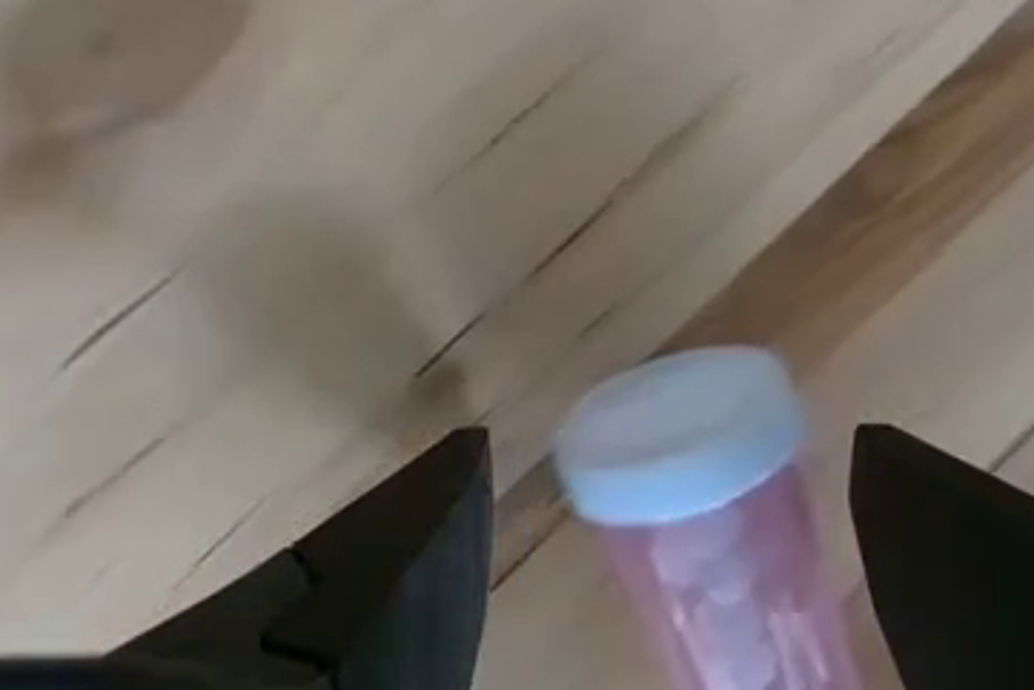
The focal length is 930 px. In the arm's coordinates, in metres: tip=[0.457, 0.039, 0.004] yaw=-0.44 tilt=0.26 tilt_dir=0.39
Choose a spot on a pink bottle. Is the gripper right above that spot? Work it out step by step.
Pink bottle: at (680, 436)
Going straight down, the gripper lands at: (691, 462)
Offset right in the image ≈ -0.002 m
Offset up in the image ≈ 0.004 m
Image right, in the arm's axes = (cos(yaw), sin(yaw)) = (cos(-0.44), sin(-0.44)) = (0.905, -0.426)
Image up, in the arm's axes = (-sin(yaw), cos(yaw)) = (0.426, 0.905)
Move = offset right × image right + offset up × image up = -0.002 × (0.905, -0.426) + 0.004 × (0.426, 0.905) = (0.000, 0.004) m
New position = tip + move = (0.457, 0.039) + (0.000, 0.004) = (0.457, 0.043) m
Length of the move = √(0.000² + 0.004²) = 0.004 m
Lined up (within 0.02 m)? 0.004 < 0.02, so yes
